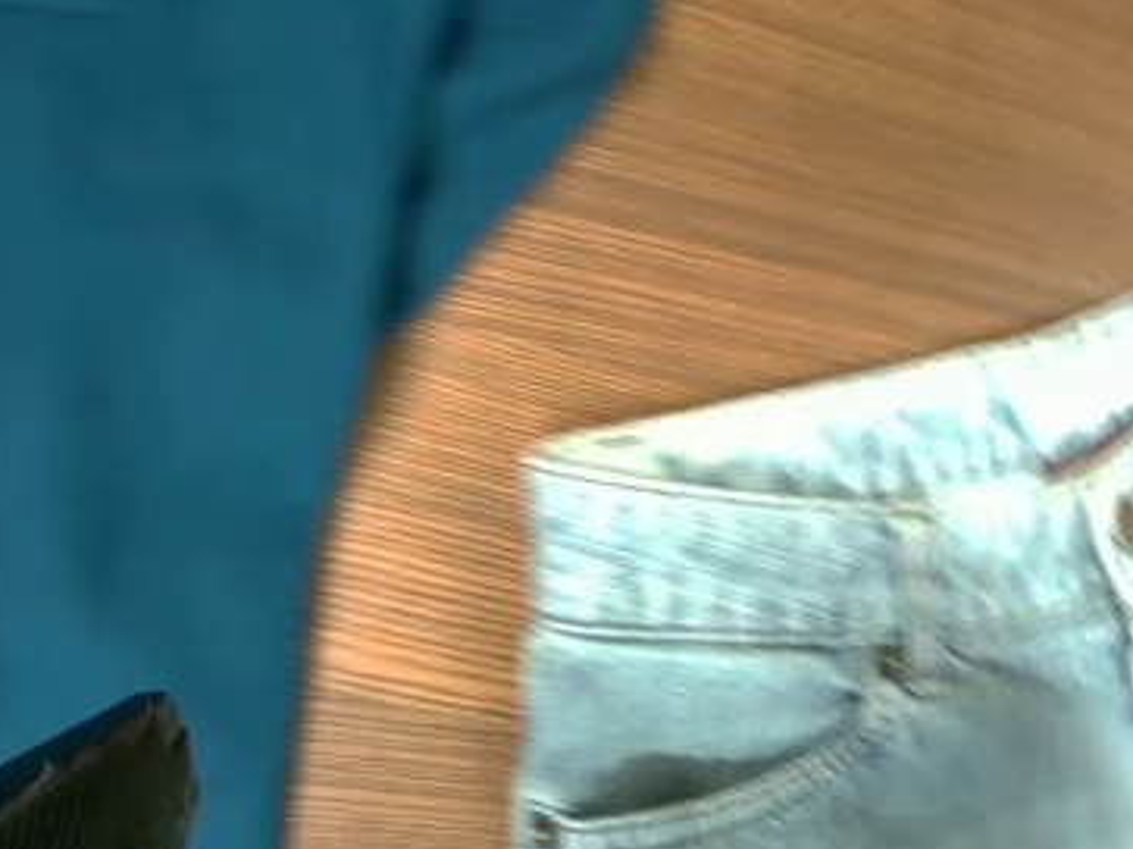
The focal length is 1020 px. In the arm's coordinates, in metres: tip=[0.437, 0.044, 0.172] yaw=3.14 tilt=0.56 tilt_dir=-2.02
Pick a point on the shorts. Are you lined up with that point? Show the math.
Shorts: at (906, 574)
Spot straight below the gripper: (503, 537)
Error right in the image ≈ 0.120 m
Error up in the image ≈ -0.014 m
Image right, in the arm's axes = (cos(yaw), sin(yaw)) = (cos(3.14), sin(3.14)) = (-1.000, 0.002)
Image up, in the arm's axes = (-sin(yaw), cos(yaw)) = (-0.002, -1.000)
Move = error right × image right + error up × image up = 0.120 × (-1.000, 0.002) + (-0.014) × (-0.002, -1.000) = (-0.120, 0.014) m
Target = tip + move = (0.437, 0.044) + (-0.120, 0.014) = (0.317, 0.058) m
Length of the move = √((-0.120)² + 0.014²) = 0.121 m
Lined up (within 0.02 m)? 0.121 ≥ 0.02, so no
